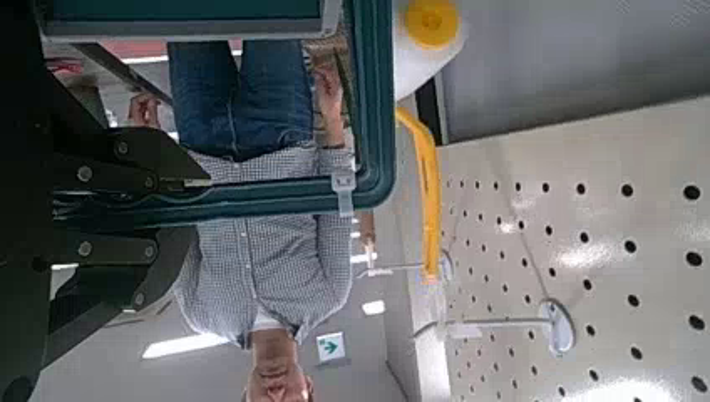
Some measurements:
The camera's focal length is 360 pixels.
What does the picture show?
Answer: An upside-down view of a person in a checked shirt and jeans beside a white pegboard with hooks, with a dark gripper holding the rim of a teal basket-like object.
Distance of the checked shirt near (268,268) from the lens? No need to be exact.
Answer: 36 in.
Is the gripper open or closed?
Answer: The gripper looks closed on the teal rim.
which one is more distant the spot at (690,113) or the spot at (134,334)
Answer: The spot at (134,334).
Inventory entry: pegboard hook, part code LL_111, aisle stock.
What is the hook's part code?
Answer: LL_111
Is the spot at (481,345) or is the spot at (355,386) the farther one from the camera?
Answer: The spot at (355,386).
